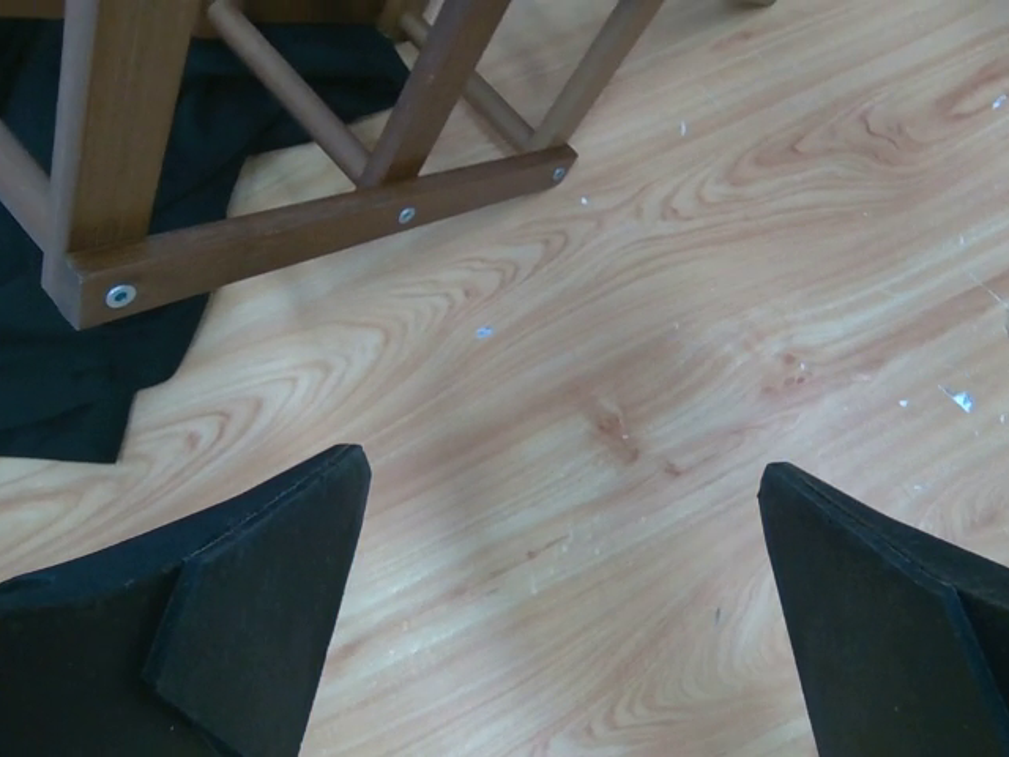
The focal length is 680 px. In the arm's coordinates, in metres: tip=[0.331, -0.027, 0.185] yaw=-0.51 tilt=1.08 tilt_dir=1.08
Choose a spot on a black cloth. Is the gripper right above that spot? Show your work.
Black cloth: pixel (21, 385)
Spot straight below the gripper: (576, 502)
Gap right in the picture ~ -0.258 m
Gap up in the picture ~ 0.048 m
Picture right, in the arm's axes = (cos(yaw), sin(yaw)) = (cos(-0.51), sin(-0.51)) = (0.873, -0.488)
Picture up, in the arm's axes = (-sin(yaw), cos(yaw)) = (0.488, 0.873)
Move = gap right * picture right + gap up * picture up = -0.258 * (0.873, -0.488) + 0.048 * (0.488, 0.873) = (-0.202, 0.168) m
New position = tip + move = (0.331, -0.027) + (-0.202, 0.168) = (0.129, 0.141) m
Distance to move = sqrt((-0.202)**2 + 0.168**2) = 0.263 m
Lined up (within 0.02 m)? 0.263 >= 0.02, so no
